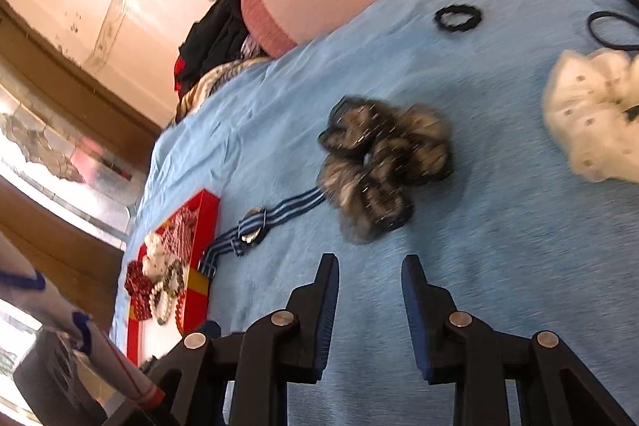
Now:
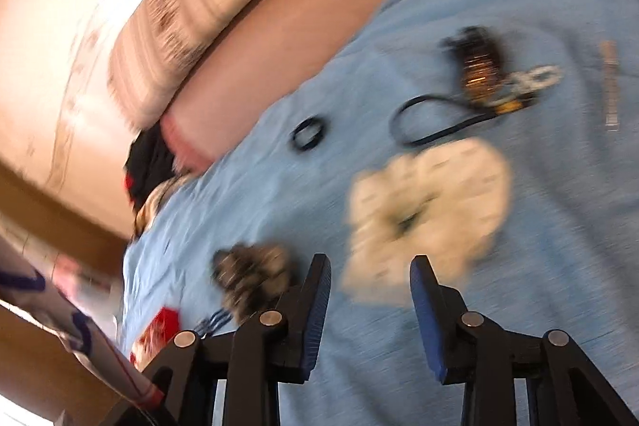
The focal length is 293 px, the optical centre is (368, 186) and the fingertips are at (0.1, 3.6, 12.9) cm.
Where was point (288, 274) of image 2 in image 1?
[445, 150]
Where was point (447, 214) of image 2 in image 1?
out of view
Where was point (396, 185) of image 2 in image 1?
[610, 75]
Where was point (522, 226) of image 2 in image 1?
out of view
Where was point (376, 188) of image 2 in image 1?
[586, 72]
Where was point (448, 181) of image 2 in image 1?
out of view
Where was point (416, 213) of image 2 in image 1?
out of view
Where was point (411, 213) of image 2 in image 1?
[637, 103]
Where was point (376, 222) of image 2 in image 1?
[594, 103]
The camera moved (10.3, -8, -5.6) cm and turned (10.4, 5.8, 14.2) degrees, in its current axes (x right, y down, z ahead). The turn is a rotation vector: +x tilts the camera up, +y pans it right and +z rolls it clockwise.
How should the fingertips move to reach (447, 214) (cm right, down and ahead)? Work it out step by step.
In image 1: out of view, so can't triangulate
Estimated depth ≈ 16.6 cm
Right of the camera ≈ 4.7 cm
Down from the camera ≈ 1.6 cm
Offset = (right, down, depth) − fingertips = (4.7, 1.6, 16.6) − (0.1, 3.6, 12.9) = (4.6, -2.0, 3.7) cm
Would the fingertips close on that exact spot? no
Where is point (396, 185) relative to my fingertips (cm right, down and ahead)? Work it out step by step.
In image 1: (610, 75)
Lens distortion: too large to triangulate
Estimated depth ≈ 21.2 cm
Right of the camera = (x − centre x) × depth ÷ focal length = (396 − 368) × 21.2 ÷ 293 = 2.0 cm
Down from the camera = (y − centre y) × depth ÷ focal length = (185 − 186) × 21.2 ÷ 293 = -0.1 cm
Offset = (right, down, depth) − fingertips = (2.0, -0.1, 21.2) − (0.1, 3.6, 12.9) = (1.9, -3.7, 8.3) cm
Would the fingertips close on that exact spot? no
